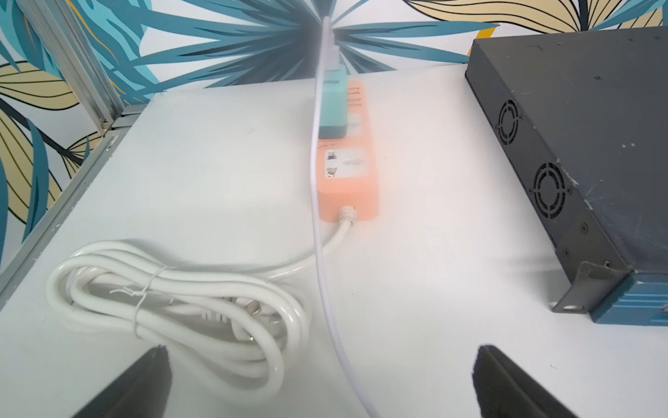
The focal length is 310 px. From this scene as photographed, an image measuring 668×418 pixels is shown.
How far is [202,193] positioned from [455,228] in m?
0.215

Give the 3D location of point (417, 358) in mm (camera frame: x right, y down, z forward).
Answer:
(47, 78, 188)

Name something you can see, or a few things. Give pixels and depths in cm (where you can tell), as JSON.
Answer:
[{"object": "coiled cord", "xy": [172, 304]}, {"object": "teal charger", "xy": [333, 109], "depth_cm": 24.4}]

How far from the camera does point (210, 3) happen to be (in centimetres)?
33.6

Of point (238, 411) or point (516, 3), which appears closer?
point (238, 411)

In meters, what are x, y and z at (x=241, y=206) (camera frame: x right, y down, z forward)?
(-0.079, -0.002, 0.265)

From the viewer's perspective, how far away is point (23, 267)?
26.5cm

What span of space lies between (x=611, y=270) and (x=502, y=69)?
20.2 cm

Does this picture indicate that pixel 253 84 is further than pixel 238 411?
Yes

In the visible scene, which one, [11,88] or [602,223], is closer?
[602,223]

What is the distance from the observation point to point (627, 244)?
17.4cm

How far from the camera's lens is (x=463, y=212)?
9.84 inches

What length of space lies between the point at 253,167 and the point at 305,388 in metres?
0.184

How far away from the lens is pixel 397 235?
24.2 cm

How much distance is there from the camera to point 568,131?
234 millimetres

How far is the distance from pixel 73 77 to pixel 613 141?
54.7 centimetres

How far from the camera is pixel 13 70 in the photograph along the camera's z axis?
30.9 cm

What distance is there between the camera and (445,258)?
0.741 ft
